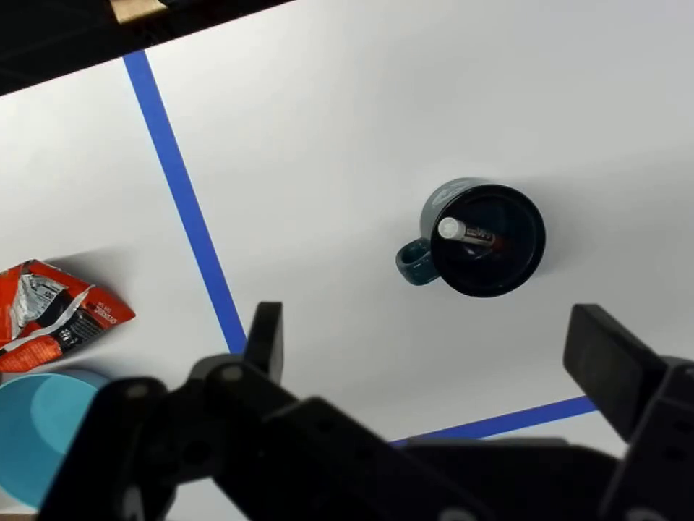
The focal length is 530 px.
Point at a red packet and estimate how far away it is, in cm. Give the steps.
Pixel: (25, 318)
Edge pixels: (11, 268), (54, 361)
Size in the image = √((54 - 11)² + (361 - 268)²) = 102 px
Actual size ≈ 10.5 cm
Distance from the camera = focal length × actual size / size in the image = 530 × 10.5 / 102 = 54.6 cm
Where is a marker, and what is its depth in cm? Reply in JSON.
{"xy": [470, 234], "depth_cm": 47.4}
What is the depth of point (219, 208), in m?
0.565
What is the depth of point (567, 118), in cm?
53.0
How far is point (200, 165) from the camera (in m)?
0.552
